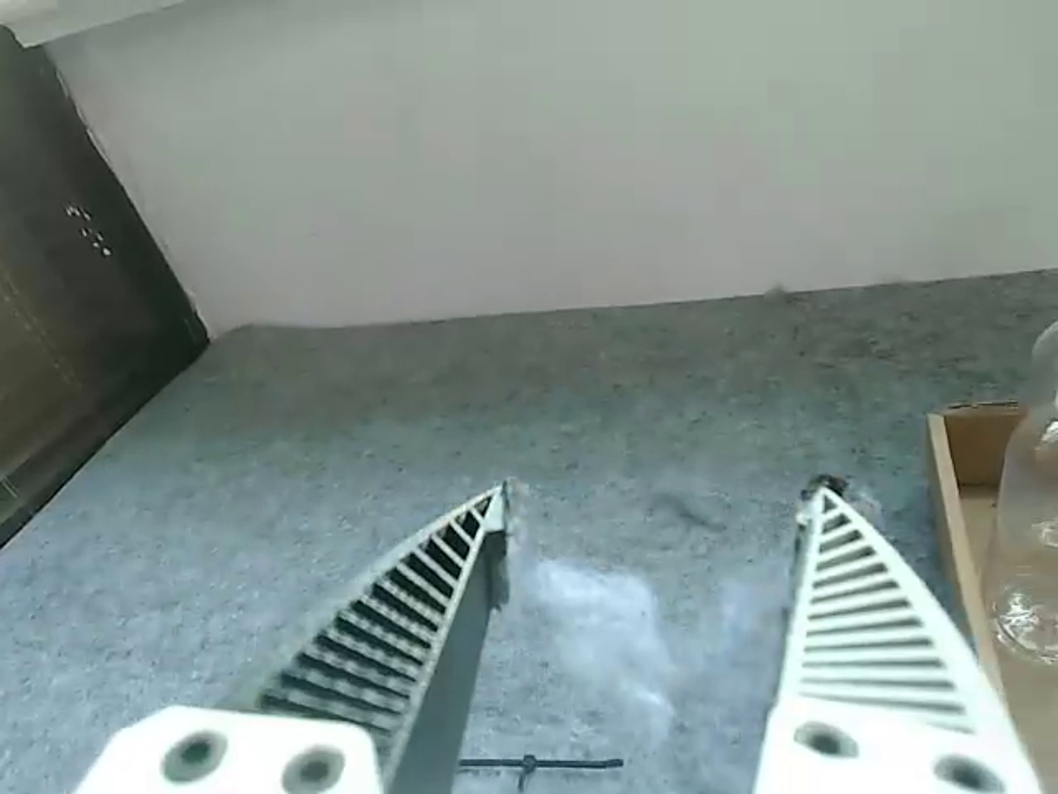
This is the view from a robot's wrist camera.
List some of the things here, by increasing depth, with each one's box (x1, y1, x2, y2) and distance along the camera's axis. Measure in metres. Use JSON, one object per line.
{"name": "clear plastic bottle", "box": [985, 324, 1058, 665], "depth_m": 0.243}
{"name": "thin black stick", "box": [460, 754, 623, 792], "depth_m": 0.272}
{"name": "brown cardboard box", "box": [927, 404, 1058, 794], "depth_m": 0.305}

